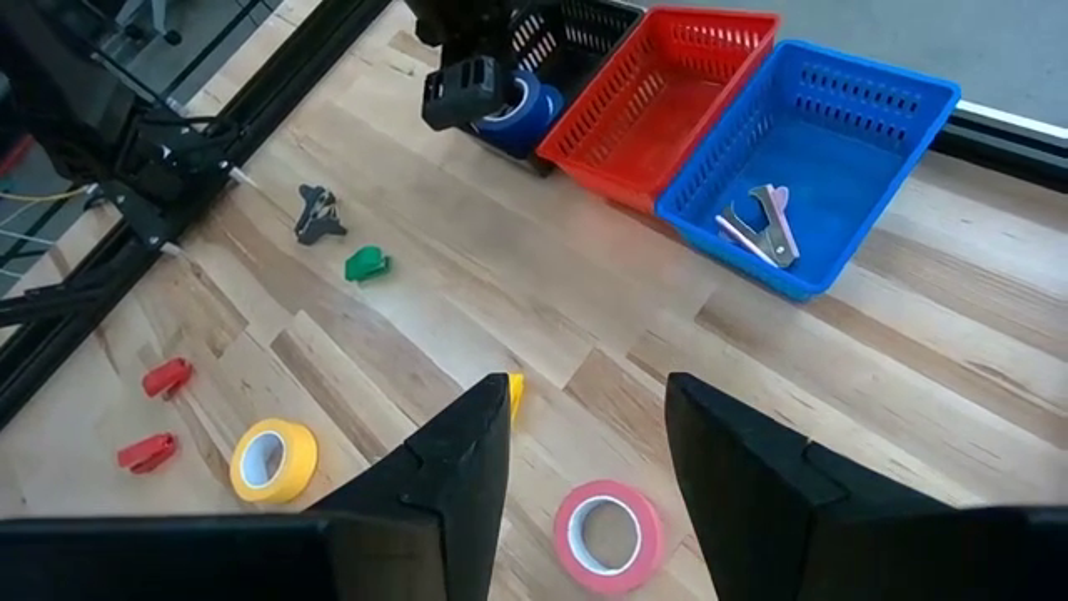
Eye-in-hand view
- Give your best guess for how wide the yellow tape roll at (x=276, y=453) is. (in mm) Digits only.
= 64
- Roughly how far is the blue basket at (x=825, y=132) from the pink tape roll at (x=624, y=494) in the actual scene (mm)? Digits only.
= 287
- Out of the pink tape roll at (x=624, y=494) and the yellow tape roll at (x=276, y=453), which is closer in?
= pink tape roll
